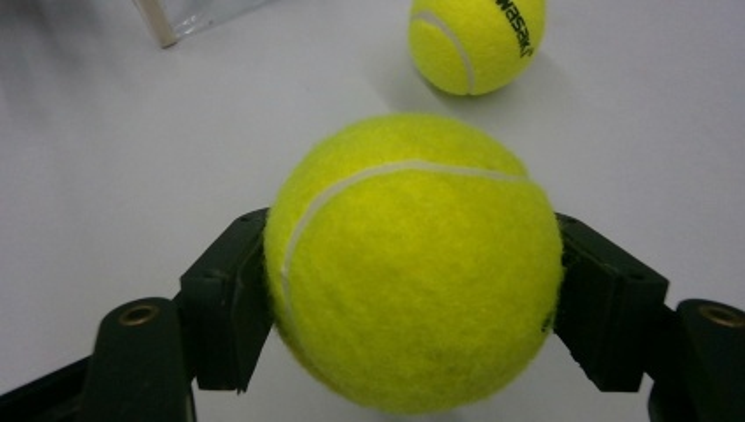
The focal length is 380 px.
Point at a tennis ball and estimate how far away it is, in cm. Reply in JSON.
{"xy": [412, 241], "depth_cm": 6.8}
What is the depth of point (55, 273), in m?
0.18
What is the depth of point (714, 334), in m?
0.06
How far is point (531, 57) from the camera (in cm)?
18.6
